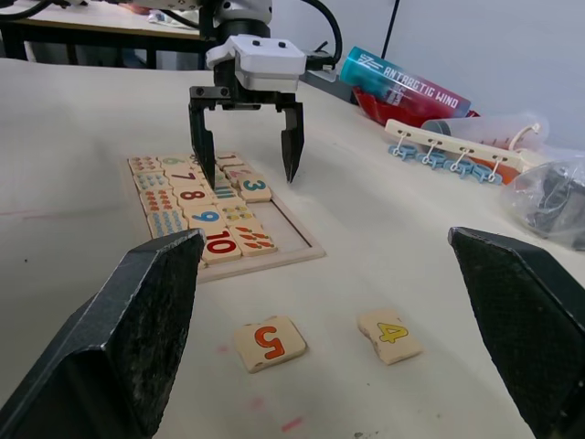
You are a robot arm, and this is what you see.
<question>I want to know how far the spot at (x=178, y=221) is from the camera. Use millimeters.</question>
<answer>280 millimeters</answer>
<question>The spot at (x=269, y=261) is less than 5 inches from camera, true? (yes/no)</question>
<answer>no</answer>
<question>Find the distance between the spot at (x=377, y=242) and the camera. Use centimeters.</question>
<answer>30.6 centimeters</answer>
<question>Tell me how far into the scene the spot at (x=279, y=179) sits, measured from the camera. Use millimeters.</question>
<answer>380 millimeters</answer>
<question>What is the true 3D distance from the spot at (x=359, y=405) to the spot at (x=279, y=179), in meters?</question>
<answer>0.249 meters</answer>
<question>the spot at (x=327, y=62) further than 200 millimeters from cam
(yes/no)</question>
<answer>yes</answer>
